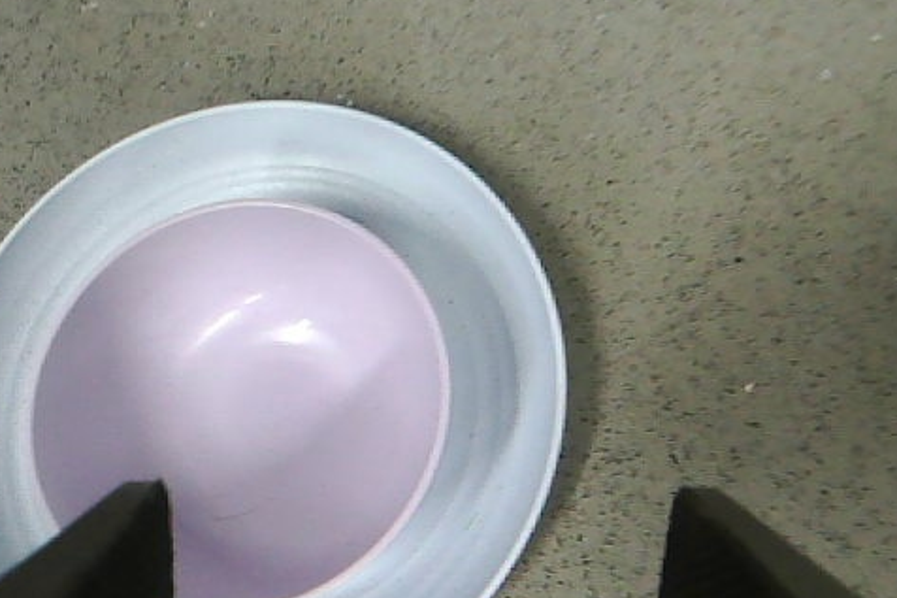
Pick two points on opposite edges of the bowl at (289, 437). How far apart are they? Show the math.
Physical size ≈ 13.2 cm
Edge pixels: (92, 281), (400, 524)
Apparent size = √((400 − 92)² + (524 − 281)²) = 392 px
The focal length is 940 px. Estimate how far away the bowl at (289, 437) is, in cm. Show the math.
Distance from the camera = focal length × physical size / apparent size = 940 × 13.2 / 392 = 31.7 cm
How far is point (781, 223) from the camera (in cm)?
36.0
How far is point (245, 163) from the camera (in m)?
0.38
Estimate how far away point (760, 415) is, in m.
0.33
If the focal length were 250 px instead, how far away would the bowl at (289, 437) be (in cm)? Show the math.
Distance from the camera = focal length × physical size / apparent size = 250 × 13.2 / 392 = 8.4 cm
